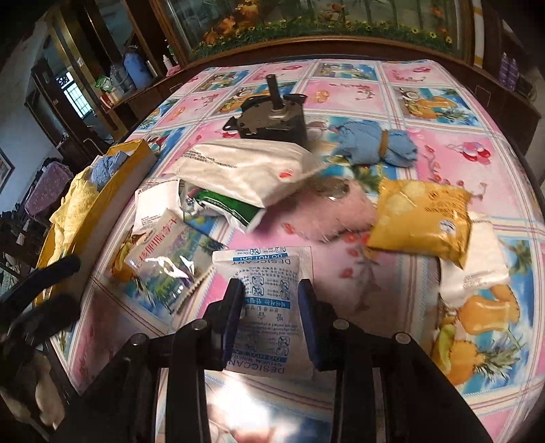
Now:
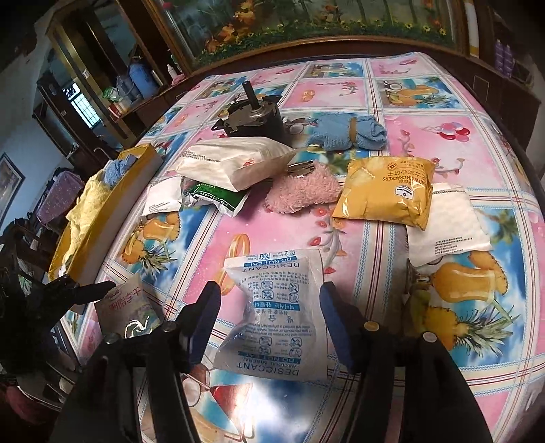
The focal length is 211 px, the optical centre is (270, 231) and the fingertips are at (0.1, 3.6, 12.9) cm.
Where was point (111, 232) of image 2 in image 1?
[99, 240]
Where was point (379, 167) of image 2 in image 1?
[420, 195]
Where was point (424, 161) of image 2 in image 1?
[463, 192]
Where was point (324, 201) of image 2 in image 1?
[358, 228]
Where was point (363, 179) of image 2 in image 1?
[403, 206]
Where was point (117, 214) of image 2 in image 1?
[105, 220]
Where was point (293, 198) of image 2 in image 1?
[327, 225]
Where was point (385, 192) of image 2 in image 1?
[428, 226]
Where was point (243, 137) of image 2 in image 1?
[262, 140]
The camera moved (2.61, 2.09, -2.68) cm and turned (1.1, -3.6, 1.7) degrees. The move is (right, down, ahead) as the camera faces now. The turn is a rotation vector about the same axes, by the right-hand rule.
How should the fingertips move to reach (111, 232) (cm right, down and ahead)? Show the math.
Match in image 1: (99, 240)
Lens distortion: too large to triangulate
Depth by eye ≈ 23.9 cm
Right of the camera ≈ -22.6 cm
Down from the camera ≈ 0.1 cm
From the fingertips = (right, down, depth) − fingertips = (-22.6, 0.1, 23.9) − (0.1, 3.6, 12.9) = (-22.7, -3.5, 11.0) cm
Would the fingertips close on that exact spot? no
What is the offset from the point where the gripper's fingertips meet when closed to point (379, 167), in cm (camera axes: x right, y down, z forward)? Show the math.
Match in image 1: (420, 195)
Lens distortion: too large to triangulate
Depth by eye ≈ 13.2 cm
Right of the camera ≈ 7.9 cm
Down from the camera ≈ -4.6 cm
From the fingertips = (right, down, depth) − fingertips = (7.9, -4.6, 13.2) − (0.1, 3.6, 12.9) = (7.8, -8.2, 0.3) cm
Would the fingertips close on that exact spot? no
